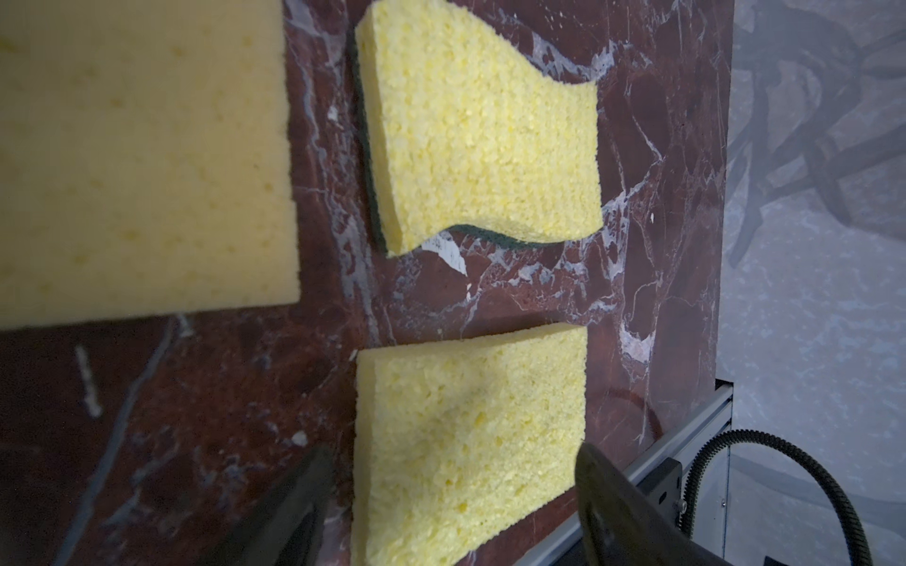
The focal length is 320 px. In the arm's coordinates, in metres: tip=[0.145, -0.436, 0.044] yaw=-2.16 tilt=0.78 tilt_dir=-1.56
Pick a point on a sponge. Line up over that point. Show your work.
Sponge: pixel (465, 441)
Spot straight below the gripper: (422, 439)
Gap right in the image ~ 0.020 m
Gap up in the image ~ -0.007 m
Image right, in the arm's axes = (cos(yaw), sin(yaw)) = (cos(-2.16), sin(-2.16)) = (-0.556, -0.831)
Image up, in the arm's axes = (-sin(yaw), cos(yaw)) = (0.831, -0.556)
Move = gap right * image right + gap up * image up = 0.020 * (-0.556, -0.831) + (-0.007) * (0.831, -0.556) = (-0.017, -0.013) m
Target = tip + move = (0.145, -0.436) + (-0.017, -0.013) = (0.128, -0.449) m
Distance to move = sqrt((-0.017)**2 + (-0.013)**2) = 0.021 m
Already lined up (within 0.02 m)? 0.021 >= 0.02, so no
